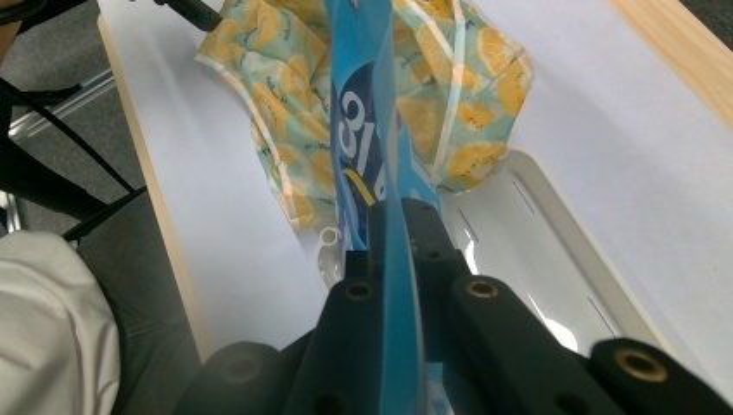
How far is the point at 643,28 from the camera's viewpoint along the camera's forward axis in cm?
37.0

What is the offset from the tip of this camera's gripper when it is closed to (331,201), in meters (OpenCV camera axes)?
(-0.037, -0.011, 0.196)

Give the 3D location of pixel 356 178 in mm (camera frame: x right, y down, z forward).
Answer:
(-4, -12, 160)

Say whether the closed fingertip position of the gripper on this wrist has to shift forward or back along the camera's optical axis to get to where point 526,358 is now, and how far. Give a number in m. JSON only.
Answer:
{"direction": "back", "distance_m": 0.057}

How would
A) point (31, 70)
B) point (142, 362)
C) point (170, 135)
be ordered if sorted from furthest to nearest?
point (31, 70)
point (142, 362)
point (170, 135)

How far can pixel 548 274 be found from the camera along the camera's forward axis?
0.317 meters

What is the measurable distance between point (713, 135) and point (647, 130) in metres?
0.051

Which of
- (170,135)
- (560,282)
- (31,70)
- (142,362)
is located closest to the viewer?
(560,282)

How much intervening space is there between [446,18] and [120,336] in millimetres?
527

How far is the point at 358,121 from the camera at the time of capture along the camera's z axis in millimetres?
149

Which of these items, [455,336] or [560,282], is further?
[560,282]

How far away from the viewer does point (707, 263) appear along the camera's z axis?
30.2 centimetres

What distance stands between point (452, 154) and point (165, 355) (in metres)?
0.441

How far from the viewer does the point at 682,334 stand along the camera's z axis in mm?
292

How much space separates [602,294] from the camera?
303mm

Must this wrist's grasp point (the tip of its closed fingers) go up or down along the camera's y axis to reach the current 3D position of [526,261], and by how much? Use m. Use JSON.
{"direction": "down", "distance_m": 0.041}

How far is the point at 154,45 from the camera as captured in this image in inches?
18.17

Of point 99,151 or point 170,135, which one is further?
point 99,151

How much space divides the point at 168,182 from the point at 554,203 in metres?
0.384

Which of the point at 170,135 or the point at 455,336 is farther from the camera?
the point at 170,135

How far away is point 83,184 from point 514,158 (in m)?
1.434

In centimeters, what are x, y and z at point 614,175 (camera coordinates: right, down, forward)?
(22.1, -2.8, 33.2)

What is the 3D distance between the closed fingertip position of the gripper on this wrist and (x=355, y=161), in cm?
5.4

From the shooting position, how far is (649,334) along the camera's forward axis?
10.51 inches

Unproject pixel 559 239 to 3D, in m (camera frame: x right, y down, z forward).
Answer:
(0.167, 0.028, 0.323)

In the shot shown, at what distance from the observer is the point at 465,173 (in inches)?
10.28

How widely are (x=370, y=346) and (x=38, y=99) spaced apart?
5.713 feet
